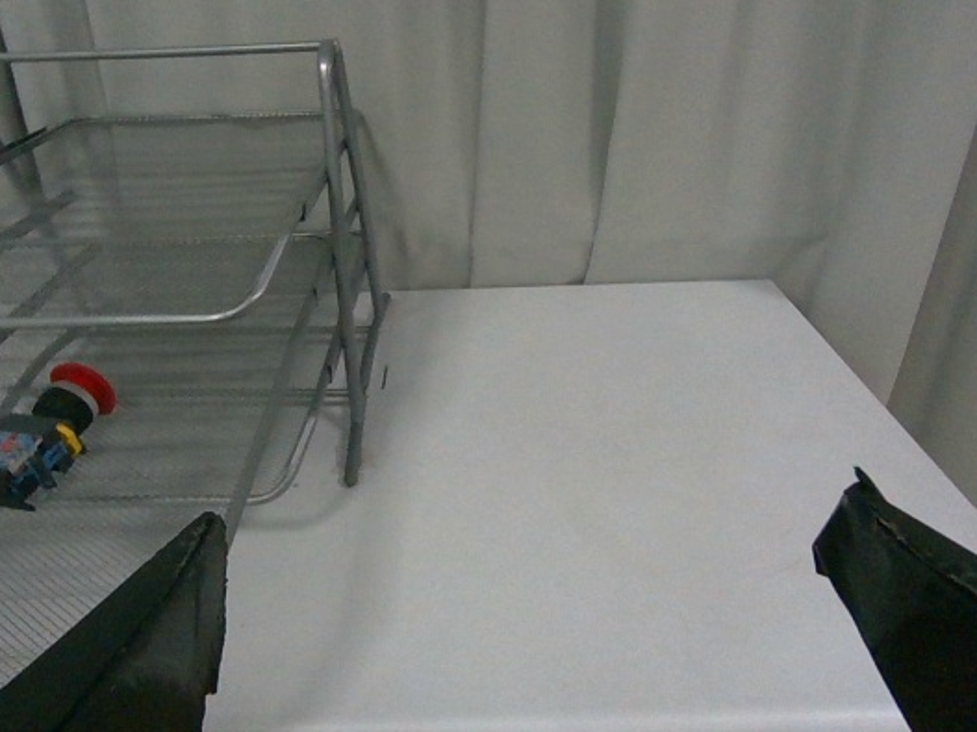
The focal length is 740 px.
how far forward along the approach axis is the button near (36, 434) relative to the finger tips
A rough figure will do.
11 in.
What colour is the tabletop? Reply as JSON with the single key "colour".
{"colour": "white"}
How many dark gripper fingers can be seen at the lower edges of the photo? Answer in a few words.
Two fingers
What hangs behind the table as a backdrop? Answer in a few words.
Pale curtains
